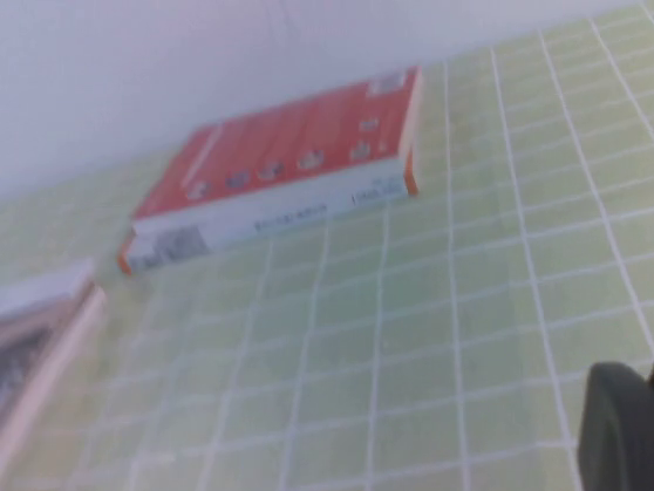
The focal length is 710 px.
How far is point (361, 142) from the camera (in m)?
0.560
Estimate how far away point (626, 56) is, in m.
0.595
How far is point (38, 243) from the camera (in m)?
0.734
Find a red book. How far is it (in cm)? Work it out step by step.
Pixel: (287, 164)
Edge pixels: (136, 209), (416, 129)
Size in pixels = √((416 - 136)² + (209 - 129)²) = 291 px
Real size ≈ 25.2 cm
Depth = focal length · real size / size in pixels = 710 · 25.2 / 291 = 61.5 cm
